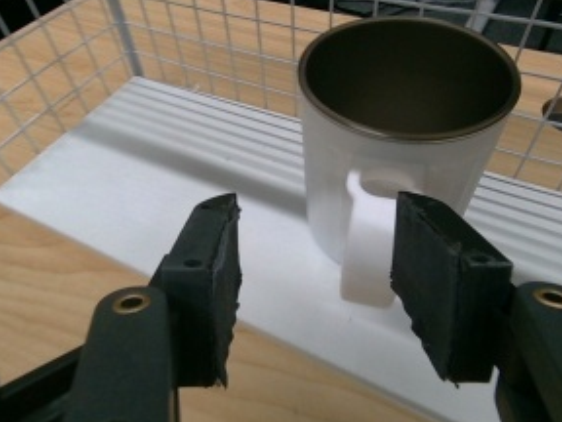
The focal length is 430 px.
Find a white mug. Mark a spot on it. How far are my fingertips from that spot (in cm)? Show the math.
Where the fingertips would meet: pixel (315, 219), depth: about 11.2 cm
White mug: pixel (410, 84), depth: about 21.3 cm
Ahead = object depth - fingertip depth = 21.3 - 11.2 = 10.1 cm
Right of the fingertips: about 5.6 cm
Down from the fingertips: about -6.2 cm
Total distance = sqrt(ahead^2 + right^2 + down^2) = sqrt(10.1^2 + 5.6^2 + (-6.2)^2) = 13.1 cm
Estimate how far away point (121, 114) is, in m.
0.326
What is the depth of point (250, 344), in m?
0.219
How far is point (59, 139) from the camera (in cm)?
31.1
